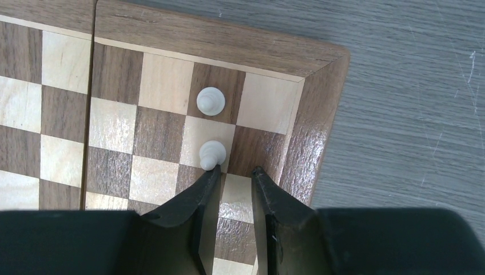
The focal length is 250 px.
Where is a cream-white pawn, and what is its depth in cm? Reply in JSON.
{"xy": [213, 153], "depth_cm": 14.9}
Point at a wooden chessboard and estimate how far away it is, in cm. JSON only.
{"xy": [167, 54], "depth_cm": 13.9}
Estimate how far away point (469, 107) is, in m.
0.161
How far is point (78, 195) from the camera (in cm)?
16.1
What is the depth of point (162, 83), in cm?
14.3
